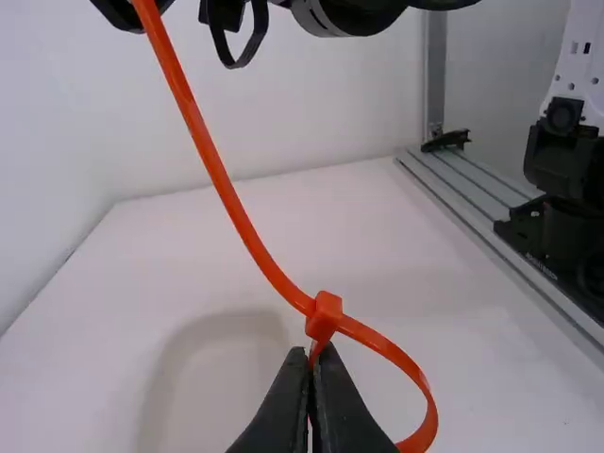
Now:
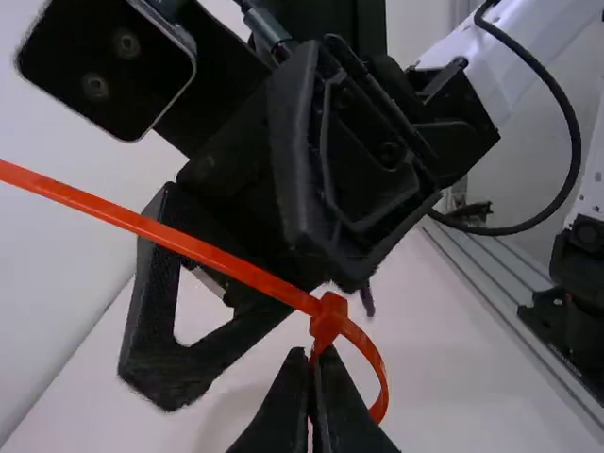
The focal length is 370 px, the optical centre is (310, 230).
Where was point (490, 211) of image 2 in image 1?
[467, 140]
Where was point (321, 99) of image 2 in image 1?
moved
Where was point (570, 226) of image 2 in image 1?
[545, 113]
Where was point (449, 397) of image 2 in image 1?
[422, 310]
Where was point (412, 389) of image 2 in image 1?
[385, 305]
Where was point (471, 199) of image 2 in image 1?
[448, 128]
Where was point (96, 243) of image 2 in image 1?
[54, 185]
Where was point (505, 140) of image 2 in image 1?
[484, 62]
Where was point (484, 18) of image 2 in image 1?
out of view
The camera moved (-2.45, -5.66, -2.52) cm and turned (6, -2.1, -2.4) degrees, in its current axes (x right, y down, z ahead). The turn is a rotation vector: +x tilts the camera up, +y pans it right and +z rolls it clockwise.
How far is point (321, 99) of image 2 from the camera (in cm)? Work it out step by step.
Match in image 1: it moved, so can't triangulate
Estimated depth ~ 9.6 cm
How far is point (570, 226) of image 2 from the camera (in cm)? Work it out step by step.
Match in image 1: (545, 113)
Lens distortion: small
With the camera's turn undone = (545, 113) rotated by (-6, 2.1, 2.4) degrees = (562, 162)
Parallax in y = 162 - 226 = -64 px
Pixels from centre = 162 - 230 = -68 px
Depth = (focal length * move down - pixels from centre * move ahead) / parallax = (370 * (-5.66) - (-68) * (-2.52)) / (-64) = (-2094.2 - 171.36) / (-64) = -2265.56 / (-64) = 35.4 cm
